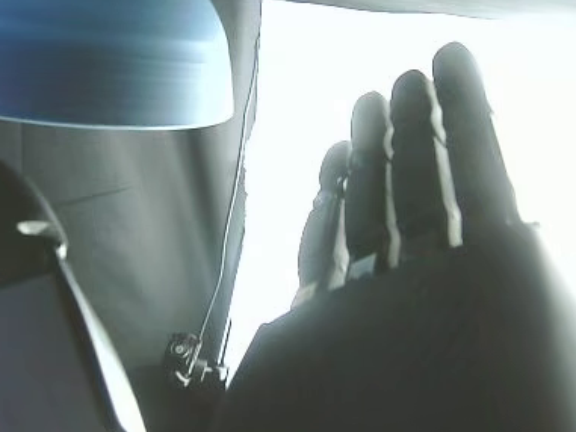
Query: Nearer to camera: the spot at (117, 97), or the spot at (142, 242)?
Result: spot at (117, 97)
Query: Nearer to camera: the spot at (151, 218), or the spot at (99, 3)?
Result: spot at (99, 3)
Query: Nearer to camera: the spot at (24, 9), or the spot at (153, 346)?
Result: spot at (24, 9)
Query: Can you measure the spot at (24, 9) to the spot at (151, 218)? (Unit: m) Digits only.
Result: 0.422
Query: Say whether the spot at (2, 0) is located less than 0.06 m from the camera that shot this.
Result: no
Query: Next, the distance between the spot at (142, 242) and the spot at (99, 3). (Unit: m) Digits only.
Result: 0.433
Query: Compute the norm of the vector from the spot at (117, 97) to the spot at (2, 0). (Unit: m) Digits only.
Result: 0.047
